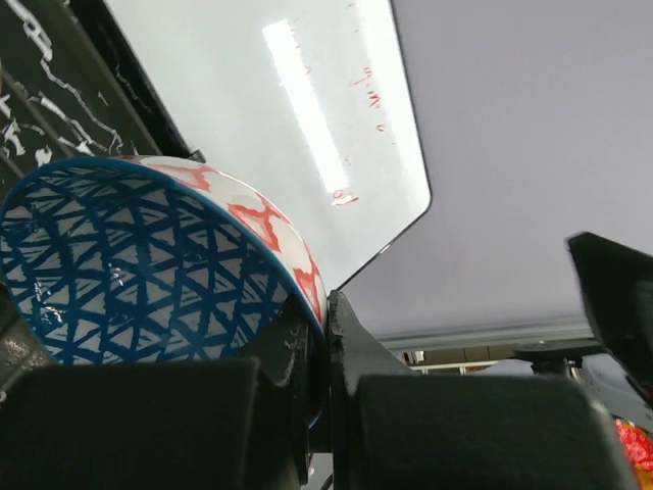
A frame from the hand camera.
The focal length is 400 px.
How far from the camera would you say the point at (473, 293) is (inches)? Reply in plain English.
About 28.7 inches from the camera.
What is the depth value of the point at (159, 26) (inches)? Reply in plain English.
About 12.5 inches from the camera.
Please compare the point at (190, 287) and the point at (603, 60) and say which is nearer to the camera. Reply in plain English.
Should be the point at (190, 287).
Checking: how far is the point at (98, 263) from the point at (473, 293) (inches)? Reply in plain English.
Around 26.8 inches, point to point.
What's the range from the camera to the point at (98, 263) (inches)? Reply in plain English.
It's roughly 6.1 inches from the lens.
